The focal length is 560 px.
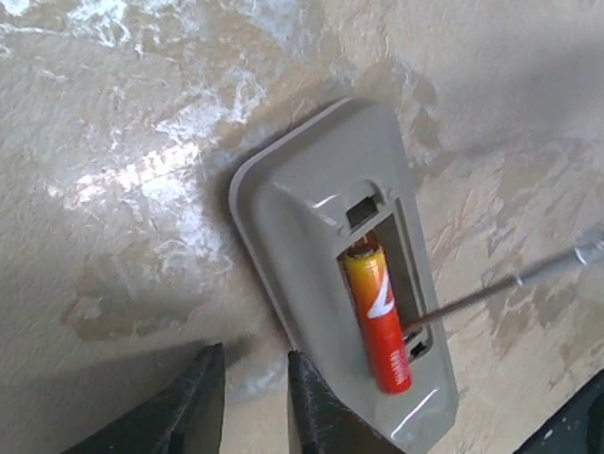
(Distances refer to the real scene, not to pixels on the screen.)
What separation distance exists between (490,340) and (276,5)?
0.568 ft

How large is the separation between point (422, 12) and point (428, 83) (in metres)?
0.021

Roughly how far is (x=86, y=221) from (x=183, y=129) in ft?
0.098

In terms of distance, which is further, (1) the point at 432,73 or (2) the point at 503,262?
(2) the point at 503,262

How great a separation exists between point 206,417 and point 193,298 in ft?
0.105

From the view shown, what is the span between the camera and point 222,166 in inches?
5.38

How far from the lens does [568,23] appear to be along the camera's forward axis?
216 mm

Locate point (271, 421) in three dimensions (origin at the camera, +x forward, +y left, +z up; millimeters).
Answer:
(170, 10, -61)

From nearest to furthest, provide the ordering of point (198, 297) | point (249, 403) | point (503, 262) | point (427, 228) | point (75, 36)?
1. point (75, 36)
2. point (198, 297)
3. point (249, 403)
4. point (427, 228)
5. point (503, 262)

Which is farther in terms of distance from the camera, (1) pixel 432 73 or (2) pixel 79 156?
(1) pixel 432 73

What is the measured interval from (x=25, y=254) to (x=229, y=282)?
0.171 feet

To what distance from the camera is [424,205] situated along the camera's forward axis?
190 mm

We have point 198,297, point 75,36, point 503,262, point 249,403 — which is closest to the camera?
point 75,36

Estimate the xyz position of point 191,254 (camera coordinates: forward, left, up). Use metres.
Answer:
(0.137, 0.027, -0.007)

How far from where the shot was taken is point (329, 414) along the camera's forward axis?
9.6 cm

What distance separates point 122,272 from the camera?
0.127 m

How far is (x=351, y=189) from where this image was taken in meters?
0.141

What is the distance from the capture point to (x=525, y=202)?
23.2 cm

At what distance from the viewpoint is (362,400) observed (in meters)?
0.164

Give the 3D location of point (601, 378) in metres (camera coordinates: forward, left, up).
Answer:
(0.344, -0.186, -0.094)

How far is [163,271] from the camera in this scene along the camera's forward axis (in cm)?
13.3

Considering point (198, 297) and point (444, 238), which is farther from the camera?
point (444, 238)

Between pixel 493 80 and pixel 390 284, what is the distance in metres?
0.088
